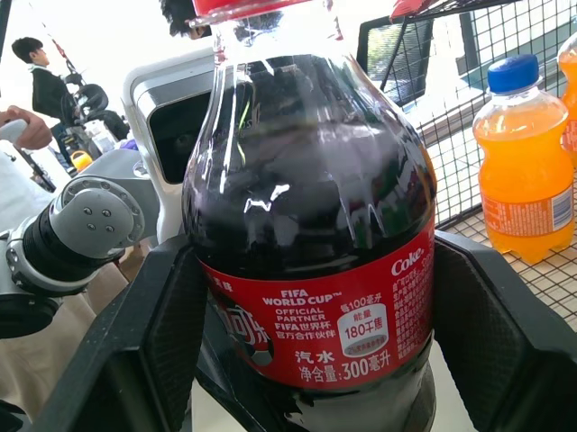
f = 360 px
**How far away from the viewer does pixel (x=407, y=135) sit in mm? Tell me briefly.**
Depth: 72 mm.

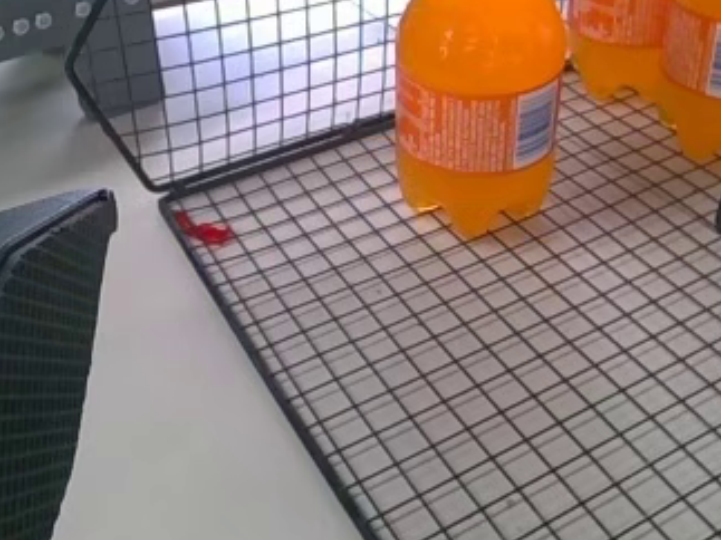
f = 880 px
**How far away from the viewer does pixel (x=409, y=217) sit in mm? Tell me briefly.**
Depth: 360 mm.

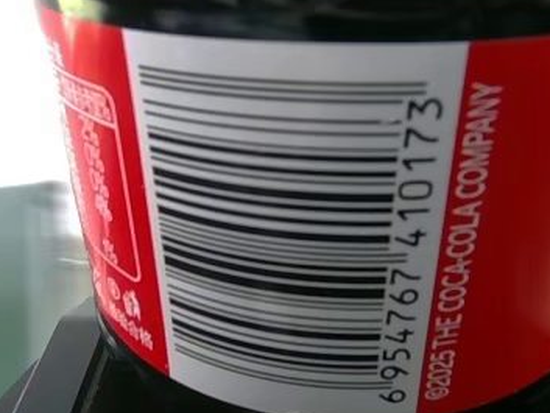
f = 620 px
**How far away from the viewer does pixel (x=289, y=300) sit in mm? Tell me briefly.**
Depth: 55 mm.

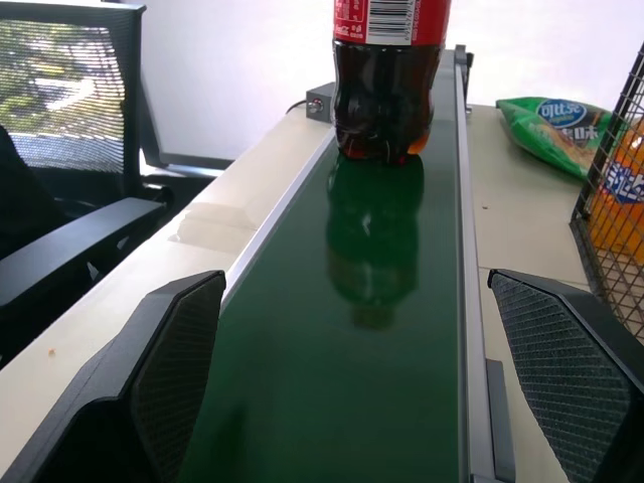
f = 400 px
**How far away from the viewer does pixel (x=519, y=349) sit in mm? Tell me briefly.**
Depth: 89 mm.

